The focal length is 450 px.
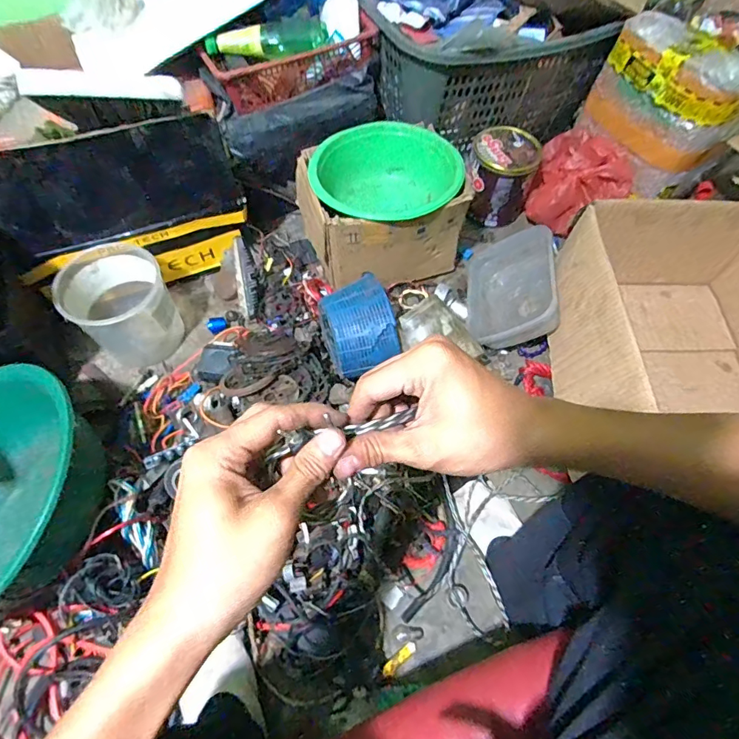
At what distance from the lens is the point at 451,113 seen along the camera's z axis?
930 mm

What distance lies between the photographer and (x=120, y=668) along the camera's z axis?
0.195m

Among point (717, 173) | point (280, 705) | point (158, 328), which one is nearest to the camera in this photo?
point (280, 705)

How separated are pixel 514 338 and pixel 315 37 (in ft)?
2.230

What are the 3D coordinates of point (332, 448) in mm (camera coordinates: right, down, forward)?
(-20, 44, 249)

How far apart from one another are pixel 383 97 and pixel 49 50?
0.640m

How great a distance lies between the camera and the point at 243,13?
789 mm

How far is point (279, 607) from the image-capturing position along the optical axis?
642mm

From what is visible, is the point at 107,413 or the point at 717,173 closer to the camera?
the point at 107,413

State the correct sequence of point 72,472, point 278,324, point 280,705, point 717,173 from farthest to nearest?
point 717,173
point 278,324
point 72,472
point 280,705

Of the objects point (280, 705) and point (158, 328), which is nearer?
point (280, 705)

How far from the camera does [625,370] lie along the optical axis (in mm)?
660

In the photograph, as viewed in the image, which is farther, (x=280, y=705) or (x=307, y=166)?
(x=307, y=166)

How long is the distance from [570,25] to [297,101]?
0.568 meters

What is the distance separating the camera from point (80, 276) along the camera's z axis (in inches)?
31.12

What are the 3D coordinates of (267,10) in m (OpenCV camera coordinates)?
(-0.183, -0.646, 0.809)

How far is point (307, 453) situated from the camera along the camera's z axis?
24.7 centimetres

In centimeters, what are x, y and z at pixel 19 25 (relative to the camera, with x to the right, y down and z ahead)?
(-61.5, -60.5, 79.0)

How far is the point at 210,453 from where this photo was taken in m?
0.228

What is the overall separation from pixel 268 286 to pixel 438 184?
0.394m

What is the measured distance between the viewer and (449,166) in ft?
2.757

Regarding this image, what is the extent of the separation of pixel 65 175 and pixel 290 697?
851 millimetres

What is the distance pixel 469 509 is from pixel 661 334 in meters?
0.558
